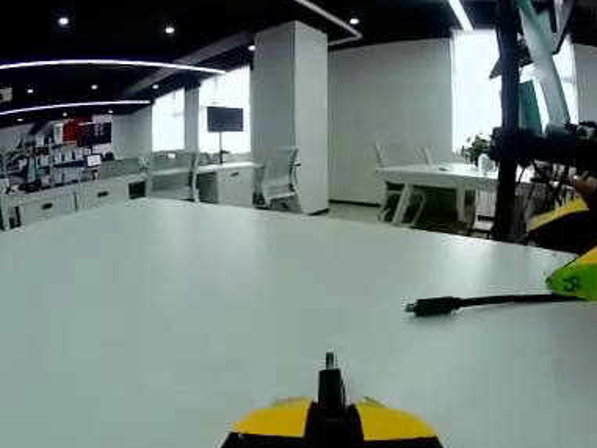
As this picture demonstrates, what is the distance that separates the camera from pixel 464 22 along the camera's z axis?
9.617ft

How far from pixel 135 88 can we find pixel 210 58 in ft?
5.824

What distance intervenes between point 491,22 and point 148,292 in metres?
4.792

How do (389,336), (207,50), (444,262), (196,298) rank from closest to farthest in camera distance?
(389,336) → (196,298) → (444,262) → (207,50)

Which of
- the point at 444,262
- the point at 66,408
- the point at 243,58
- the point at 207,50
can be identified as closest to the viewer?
the point at 66,408

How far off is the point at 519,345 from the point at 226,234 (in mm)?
351

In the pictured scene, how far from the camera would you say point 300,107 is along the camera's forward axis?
3.799 metres

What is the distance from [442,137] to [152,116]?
562.3 cm

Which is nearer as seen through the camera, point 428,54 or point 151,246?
point 151,246

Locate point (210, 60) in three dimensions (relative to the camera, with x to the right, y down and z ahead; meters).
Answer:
(-1.668, -3.033, 5.447)

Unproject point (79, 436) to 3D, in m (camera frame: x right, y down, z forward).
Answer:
(-0.095, 0.085, 0.093)

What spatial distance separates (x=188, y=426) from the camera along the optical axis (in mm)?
110

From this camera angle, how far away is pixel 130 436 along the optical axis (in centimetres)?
10.0

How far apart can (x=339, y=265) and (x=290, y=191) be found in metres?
3.054

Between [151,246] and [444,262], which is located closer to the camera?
[444,262]

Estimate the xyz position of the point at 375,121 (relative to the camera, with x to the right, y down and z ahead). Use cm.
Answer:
(110.6, -152.0, 460.5)

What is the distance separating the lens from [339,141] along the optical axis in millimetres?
5035

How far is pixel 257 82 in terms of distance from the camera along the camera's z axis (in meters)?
4.047

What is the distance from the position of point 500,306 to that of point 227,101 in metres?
6.530

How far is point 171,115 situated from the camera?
20.445 feet

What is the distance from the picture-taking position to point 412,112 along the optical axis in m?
4.228

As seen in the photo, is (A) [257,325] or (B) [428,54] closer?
(A) [257,325]

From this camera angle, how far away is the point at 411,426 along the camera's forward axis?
7.8cm
